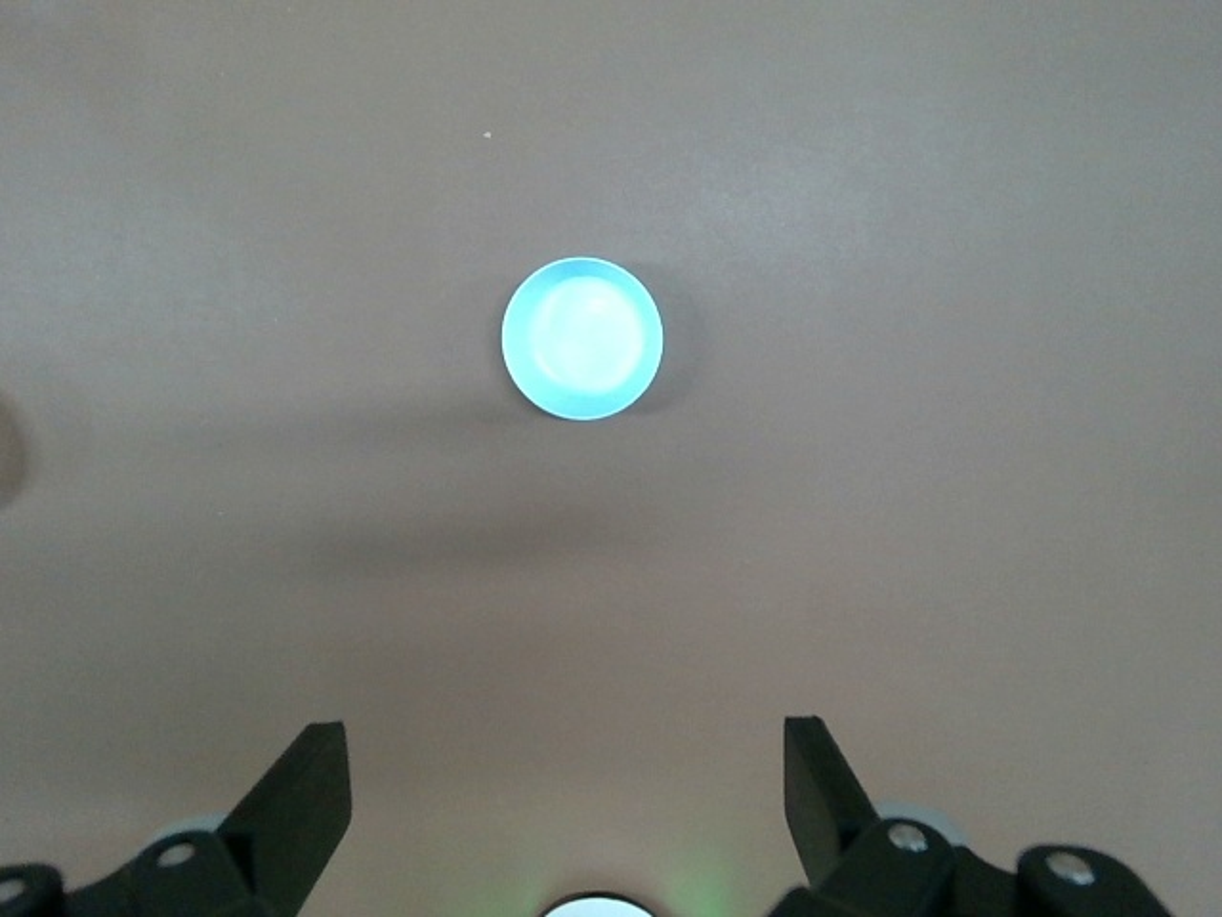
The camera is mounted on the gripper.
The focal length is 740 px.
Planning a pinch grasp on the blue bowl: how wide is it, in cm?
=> 12.7 centimeters
